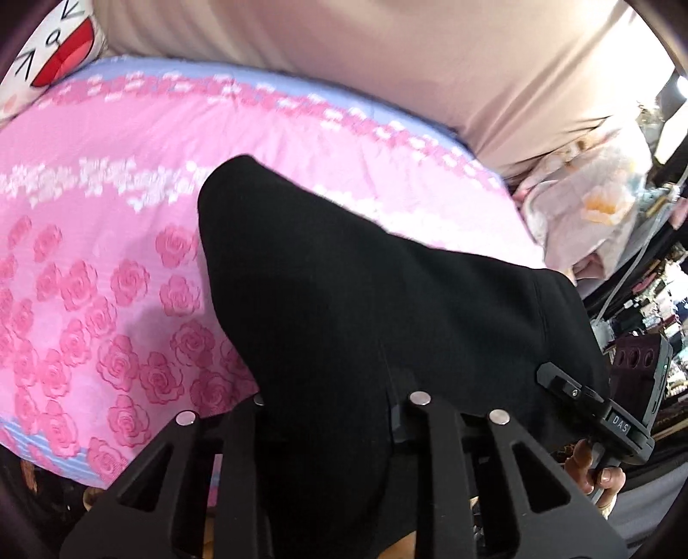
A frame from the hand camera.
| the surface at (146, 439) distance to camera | 9.8 cm. |
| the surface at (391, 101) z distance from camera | 50.5 cm. |
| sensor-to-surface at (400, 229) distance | 30.4 cm. |
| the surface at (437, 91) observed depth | 44.3 cm. |
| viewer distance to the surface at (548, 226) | 60.8 cm. |
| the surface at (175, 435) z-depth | 5.8 cm. |
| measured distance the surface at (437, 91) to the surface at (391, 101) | 11.1 cm. |
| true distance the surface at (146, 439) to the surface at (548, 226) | 92.6 cm. |
